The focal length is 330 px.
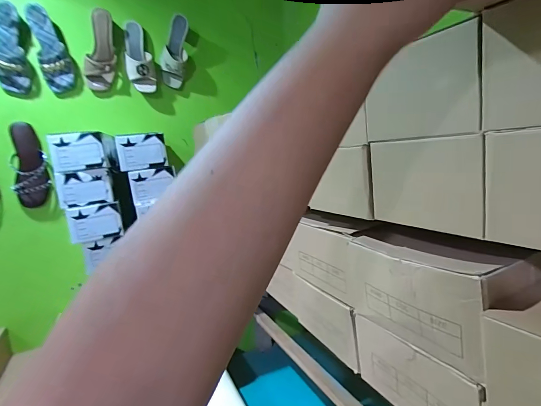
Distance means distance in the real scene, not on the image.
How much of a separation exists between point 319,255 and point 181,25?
93.9cm

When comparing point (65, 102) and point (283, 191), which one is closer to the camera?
point (283, 191)

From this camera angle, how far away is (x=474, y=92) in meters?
0.291

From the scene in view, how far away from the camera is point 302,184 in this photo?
0.156 meters

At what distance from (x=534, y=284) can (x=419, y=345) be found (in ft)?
0.440

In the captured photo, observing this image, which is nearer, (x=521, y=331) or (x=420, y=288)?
(x=521, y=331)

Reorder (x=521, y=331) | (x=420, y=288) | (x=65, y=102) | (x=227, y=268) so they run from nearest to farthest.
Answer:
(x=227, y=268)
(x=521, y=331)
(x=420, y=288)
(x=65, y=102)

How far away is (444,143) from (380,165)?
0.291 ft

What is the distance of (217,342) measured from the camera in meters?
0.140

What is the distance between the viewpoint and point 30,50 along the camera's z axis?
3.130ft

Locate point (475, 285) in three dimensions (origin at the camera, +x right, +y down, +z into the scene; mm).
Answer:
(186, 75, 303)

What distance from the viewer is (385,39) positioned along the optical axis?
0.556 feet

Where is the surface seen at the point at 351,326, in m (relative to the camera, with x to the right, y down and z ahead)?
(0.125, 0.190, 0.514)

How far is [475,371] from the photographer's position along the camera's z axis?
0.322 meters

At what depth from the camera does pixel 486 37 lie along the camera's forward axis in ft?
0.895

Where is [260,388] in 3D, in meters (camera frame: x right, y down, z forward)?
(-0.034, 0.626, 1.122)

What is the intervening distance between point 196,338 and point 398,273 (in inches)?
11.94

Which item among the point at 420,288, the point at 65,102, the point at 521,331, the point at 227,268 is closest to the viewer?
the point at 227,268

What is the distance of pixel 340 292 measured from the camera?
1.699 ft

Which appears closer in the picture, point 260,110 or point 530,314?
point 260,110

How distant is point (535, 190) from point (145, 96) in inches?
44.66

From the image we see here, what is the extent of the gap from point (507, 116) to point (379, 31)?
176mm

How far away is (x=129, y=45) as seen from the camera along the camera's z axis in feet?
3.503
